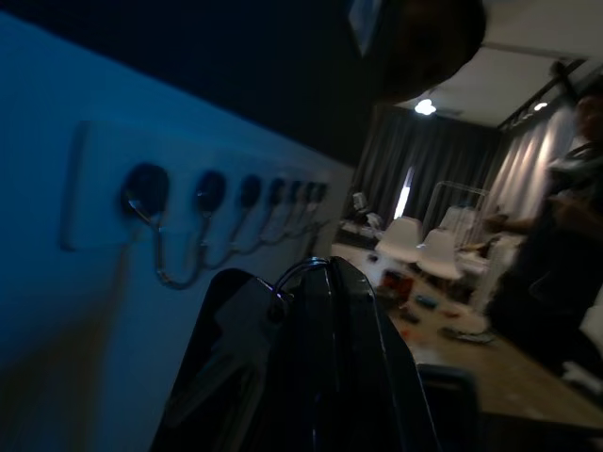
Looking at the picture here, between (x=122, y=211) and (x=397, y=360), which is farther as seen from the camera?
(x=122, y=211)

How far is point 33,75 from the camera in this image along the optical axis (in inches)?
3.54

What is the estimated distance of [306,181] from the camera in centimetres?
31.4

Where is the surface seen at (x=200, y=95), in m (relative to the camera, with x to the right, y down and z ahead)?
(-0.041, -0.052, 0.146)

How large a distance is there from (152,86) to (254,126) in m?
0.080

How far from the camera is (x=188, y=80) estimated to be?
0.453 feet

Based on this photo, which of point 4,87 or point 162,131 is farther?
point 162,131

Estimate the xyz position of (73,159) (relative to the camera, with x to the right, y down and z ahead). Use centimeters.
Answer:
(-6.3, -1.9, 10.2)

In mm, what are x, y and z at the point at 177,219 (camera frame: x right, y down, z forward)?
(-52, -3, 153)

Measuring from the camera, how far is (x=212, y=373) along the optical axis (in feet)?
0.257

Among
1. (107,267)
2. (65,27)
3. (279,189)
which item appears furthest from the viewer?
(279,189)

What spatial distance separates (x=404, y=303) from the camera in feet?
3.346

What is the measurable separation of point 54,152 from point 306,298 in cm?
7.7

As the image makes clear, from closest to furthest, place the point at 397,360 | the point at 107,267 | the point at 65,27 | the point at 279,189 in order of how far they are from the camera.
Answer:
the point at 397,360 → the point at 65,27 → the point at 107,267 → the point at 279,189

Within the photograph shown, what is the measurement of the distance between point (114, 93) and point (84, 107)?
0.011 metres

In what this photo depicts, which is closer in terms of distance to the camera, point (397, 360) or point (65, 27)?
point (397, 360)

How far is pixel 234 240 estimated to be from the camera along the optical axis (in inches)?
8.39

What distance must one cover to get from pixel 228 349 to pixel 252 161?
13.8 cm

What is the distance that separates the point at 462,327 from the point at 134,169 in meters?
0.994

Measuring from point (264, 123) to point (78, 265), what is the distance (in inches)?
4.92

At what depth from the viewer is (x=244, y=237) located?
0.745 ft

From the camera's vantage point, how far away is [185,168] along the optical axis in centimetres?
14.8

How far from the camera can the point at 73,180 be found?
10.4cm
